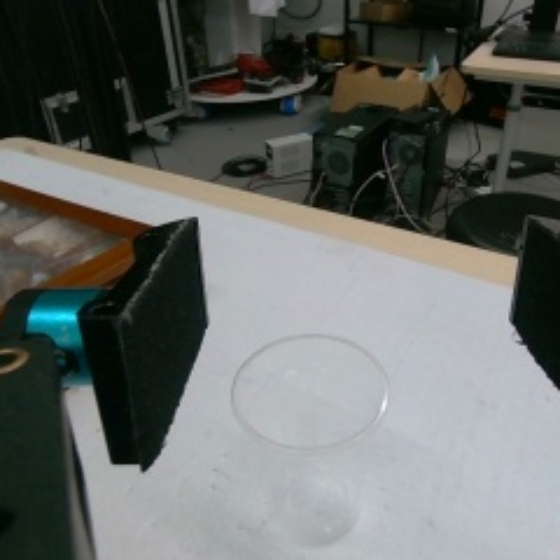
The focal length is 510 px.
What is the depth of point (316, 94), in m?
3.32
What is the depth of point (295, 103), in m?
3.02
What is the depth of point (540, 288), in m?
0.10
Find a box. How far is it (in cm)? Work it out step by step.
Location: (369, 85)
Opposite edges: (337, 86), (465, 88)
Span in the image = sqrt((465 - 337)^2 + (88 - 86)^2) = 128 px
Physical span ≈ 67.0 cm
Distance from the camera = focal length * physical span / span in the image = 510 * 67.0 / 128 = 267.0 cm
